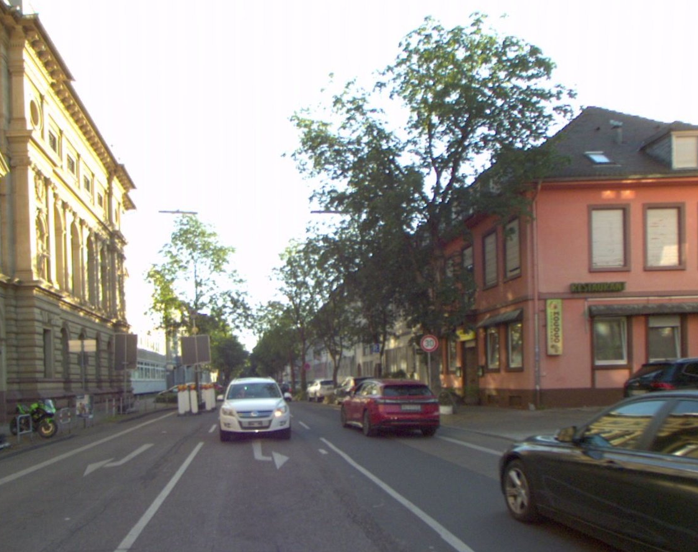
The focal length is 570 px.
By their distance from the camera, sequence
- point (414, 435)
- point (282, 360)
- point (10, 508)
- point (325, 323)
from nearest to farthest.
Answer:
point (10, 508), point (414, 435), point (325, 323), point (282, 360)

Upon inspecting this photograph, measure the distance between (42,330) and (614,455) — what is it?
901 inches

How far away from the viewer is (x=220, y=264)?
141ft

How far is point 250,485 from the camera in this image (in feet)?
27.6

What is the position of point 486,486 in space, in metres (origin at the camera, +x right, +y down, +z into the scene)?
(2.01, 3.17, 8.61)

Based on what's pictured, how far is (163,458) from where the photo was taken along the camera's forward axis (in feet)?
38.1

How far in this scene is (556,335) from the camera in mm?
22233

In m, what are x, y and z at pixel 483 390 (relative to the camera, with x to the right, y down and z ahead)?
(5.66, 5.15, 26.00)

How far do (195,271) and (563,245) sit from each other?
88.8 feet

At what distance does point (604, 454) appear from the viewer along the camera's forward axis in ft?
16.0

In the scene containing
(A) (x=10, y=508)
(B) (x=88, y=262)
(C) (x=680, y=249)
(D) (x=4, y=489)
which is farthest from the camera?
(B) (x=88, y=262)

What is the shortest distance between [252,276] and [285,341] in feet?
49.2

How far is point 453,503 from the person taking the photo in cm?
744

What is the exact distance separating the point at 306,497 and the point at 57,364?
20.4m

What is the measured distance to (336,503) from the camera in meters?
7.28

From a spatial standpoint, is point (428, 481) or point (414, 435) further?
point (414, 435)

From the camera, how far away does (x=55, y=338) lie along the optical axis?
23.6 meters

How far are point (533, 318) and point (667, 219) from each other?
612cm

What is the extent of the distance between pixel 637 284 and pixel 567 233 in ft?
10.4

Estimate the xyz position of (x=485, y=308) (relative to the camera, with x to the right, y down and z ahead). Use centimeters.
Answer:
(561, 161, 2625)

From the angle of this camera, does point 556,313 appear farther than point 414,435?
Yes

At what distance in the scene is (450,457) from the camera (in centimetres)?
1176

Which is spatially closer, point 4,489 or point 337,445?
point 4,489
